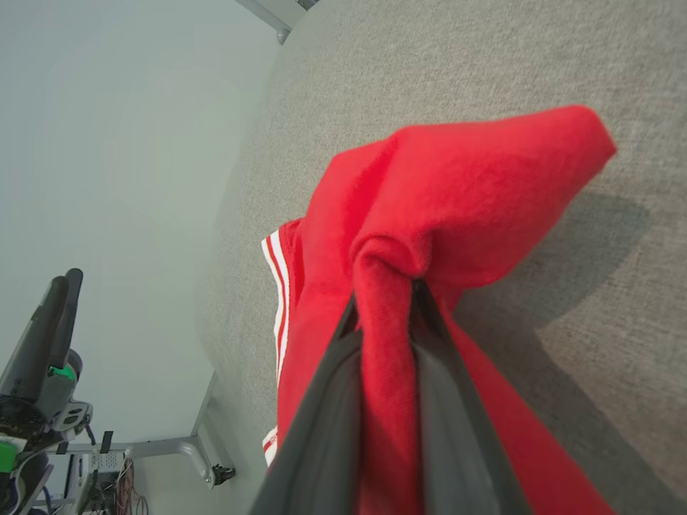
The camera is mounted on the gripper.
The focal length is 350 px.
Q1. Okay, the surface at 639,140 versus the surface at 525,104: which one's closer to the camera? Tell me briefly.
A1. The nearer one is the surface at 639,140.

Q2. Okay, the surface at 133,189 versus the surface at 262,134: which one's closer to the camera? Tell me briefly.
A2. The nearer one is the surface at 262,134.

Q3. Okay, the surface at 51,328 versus the surface at 165,81: which one's closer to the camera? Tell me briefly.
A3. The nearer one is the surface at 51,328.

Q4. What distance separates the surface at 333,357 from the camera, in inches? Tell me briefly.
A4. Maybe 2.9 inches.

Q5. What is the direct line distance between the surface at 262,134 and the surface at 525,104, in inches? Tell me briefly.
A5. Roughly 12.4 inches.

Q6. I'm wondering how far the surface at 333,357 is from the surface at 51,328. Report lengths in inches. Tell me briefly.
A6. Just about 10.3 inches.

